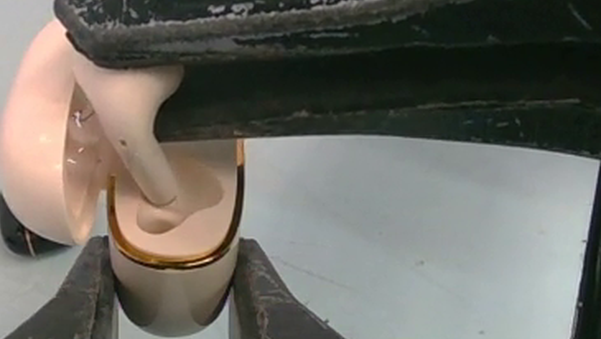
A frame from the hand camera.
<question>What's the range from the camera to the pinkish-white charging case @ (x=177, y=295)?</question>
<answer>Its depth is about 0.113 metres.</answer>
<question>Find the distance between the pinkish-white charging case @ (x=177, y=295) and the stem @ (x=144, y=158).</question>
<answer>My estimate is 0.024 metres.</answer>
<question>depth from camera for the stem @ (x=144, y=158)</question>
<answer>Roughly 0.103 metres from the viewpoint.</answer>
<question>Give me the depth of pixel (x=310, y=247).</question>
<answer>That's 0.367 metres.</answer>
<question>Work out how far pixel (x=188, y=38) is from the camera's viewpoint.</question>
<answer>About 0.091 metres from the camera.</answer>
